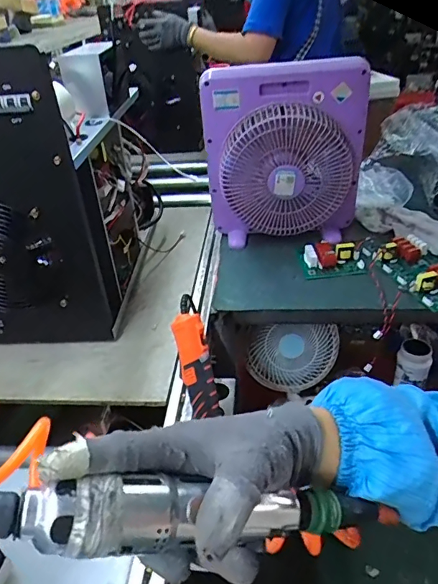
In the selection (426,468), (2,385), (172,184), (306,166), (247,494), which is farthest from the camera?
(172,184)

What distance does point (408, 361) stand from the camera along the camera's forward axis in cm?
101.5

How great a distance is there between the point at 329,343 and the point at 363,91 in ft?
1.618

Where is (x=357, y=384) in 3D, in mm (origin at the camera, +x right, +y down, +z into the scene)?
(109, 73, 356)

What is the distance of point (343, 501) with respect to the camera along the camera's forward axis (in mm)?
304

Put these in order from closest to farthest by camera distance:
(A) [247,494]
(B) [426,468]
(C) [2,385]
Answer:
(A) [247,494] → (B) [426,468] → (C) [2,385]

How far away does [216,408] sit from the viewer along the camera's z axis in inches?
25.50

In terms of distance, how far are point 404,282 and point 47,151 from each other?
2.069 ft

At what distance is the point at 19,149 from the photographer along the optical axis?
605mm

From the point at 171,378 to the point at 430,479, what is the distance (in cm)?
47.1

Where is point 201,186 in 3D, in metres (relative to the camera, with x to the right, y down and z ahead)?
(-0.047, -0.283, 1.210)

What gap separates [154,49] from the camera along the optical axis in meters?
1.314

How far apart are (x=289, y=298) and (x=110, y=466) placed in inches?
23.49

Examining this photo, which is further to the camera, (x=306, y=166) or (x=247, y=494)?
(x=306, y=166)

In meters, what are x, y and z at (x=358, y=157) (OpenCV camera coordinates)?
(0.264, -0.255, 0.852)

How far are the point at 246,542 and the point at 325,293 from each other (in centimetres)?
60.0

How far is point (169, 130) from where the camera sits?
4.881 ft

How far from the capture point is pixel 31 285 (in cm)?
73.5

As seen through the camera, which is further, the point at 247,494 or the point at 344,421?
the point at 344,421

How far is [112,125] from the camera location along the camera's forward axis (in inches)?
31.60

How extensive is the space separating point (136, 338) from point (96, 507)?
1.954ft

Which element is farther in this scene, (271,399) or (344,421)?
(271,399)

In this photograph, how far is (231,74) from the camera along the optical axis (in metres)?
0.813
